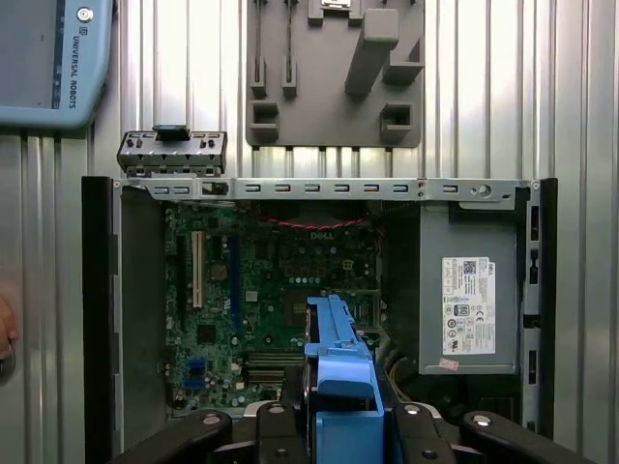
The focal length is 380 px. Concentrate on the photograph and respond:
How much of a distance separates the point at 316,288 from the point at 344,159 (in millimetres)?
155

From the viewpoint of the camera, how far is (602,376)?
46.1 centimetres

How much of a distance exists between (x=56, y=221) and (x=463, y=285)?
1.498 feet

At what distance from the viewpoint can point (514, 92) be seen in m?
0.455

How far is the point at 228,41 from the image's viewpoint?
1.481 ft

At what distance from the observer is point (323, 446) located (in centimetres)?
10.9

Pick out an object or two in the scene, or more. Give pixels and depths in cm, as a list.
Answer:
- grey power-supply box [464,291]: 30.3 cm
- motherboard [262,291]: 44.3 cm

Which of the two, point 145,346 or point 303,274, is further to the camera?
point 303,274

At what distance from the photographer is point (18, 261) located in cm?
45.5

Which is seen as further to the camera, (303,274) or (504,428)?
(303,274)

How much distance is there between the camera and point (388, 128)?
1.357 ft

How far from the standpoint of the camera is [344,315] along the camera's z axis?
0.197 meters

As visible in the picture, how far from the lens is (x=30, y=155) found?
1.481 ft

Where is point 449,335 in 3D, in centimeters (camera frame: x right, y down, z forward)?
(11.1, 7.9, 30.3)

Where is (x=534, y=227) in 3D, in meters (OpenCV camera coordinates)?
(0.174, -0.007, 0.293)

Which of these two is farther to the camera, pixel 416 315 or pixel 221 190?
pixel 416 315

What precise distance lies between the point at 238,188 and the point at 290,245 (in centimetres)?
16.7

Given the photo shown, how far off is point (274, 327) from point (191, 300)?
0.323 ft
